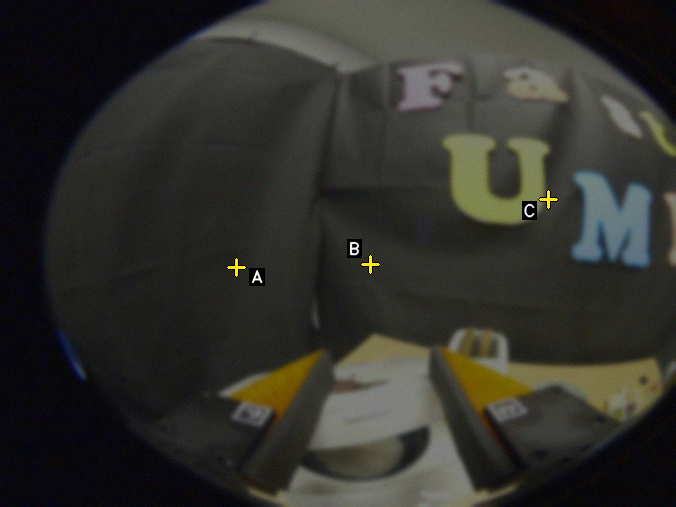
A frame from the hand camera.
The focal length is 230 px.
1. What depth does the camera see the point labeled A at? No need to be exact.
Approx. 29 inches
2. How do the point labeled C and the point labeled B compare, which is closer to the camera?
The point labeled C
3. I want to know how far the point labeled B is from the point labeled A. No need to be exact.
Approx. 19 inches
